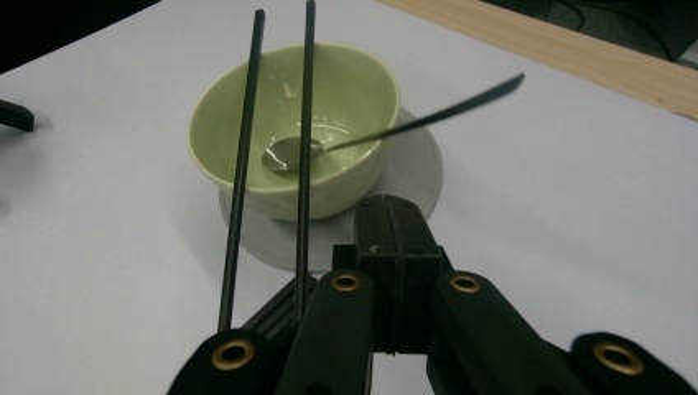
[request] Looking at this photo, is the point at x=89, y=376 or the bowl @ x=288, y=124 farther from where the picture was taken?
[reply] The bowl @ x=288, y=124 is more distant.
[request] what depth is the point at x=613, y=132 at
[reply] About 0.254 metres from the camera.
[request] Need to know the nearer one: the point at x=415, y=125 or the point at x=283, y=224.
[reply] The point at x=415, y=125, by the look of it.
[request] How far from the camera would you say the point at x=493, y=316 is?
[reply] It's about 0.061 metres away.
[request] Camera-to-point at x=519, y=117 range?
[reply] 0.272 metres from the camera.
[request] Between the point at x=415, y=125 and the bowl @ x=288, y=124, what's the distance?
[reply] I'd say 0.127 metres.
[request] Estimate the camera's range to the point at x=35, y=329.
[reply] Roughly 0.217 metres.
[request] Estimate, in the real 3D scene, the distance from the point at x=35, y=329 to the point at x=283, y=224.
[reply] approx 0.163 metres
